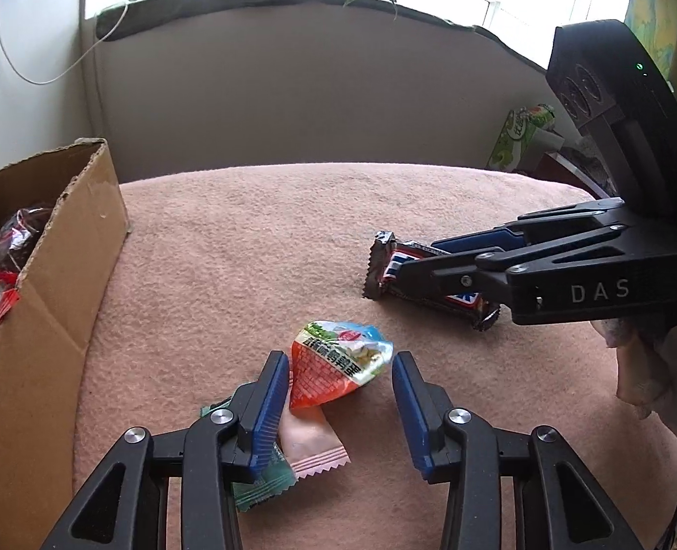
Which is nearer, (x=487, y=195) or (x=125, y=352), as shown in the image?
(x=125, y=352)

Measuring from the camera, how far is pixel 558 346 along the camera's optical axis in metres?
0.15

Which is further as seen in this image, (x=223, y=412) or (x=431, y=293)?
(x=431, y=293)

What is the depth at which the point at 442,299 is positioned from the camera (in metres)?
0.15

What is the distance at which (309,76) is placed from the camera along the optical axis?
20.80 inches

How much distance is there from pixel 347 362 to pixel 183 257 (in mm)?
111

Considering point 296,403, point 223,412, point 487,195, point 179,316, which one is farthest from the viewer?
point 487,195

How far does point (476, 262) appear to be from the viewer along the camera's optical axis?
0.364 feet

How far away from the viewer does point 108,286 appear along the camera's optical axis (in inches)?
5.25

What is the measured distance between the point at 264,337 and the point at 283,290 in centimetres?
2.8

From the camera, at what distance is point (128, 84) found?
40.2 cm

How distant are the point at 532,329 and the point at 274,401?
161mm

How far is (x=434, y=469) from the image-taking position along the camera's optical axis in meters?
0.06

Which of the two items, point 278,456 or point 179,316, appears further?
point 179,316

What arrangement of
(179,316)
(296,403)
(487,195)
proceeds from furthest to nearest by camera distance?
1. (487,195)
2. (179,316)
3. (296,403)

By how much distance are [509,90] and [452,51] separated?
0.25 metres

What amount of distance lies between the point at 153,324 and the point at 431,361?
0.14 meters

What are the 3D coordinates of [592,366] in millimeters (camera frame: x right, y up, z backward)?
(178, -63, -147)

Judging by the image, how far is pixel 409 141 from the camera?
73.2 cm

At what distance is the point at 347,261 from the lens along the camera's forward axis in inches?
6.79

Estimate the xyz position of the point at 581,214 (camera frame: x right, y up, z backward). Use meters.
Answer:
(0.124, 0.032, -0.116)

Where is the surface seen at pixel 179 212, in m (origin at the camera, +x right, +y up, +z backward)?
(-0.106, 0.042, -0.178)

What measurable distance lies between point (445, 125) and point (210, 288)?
31.34 inches
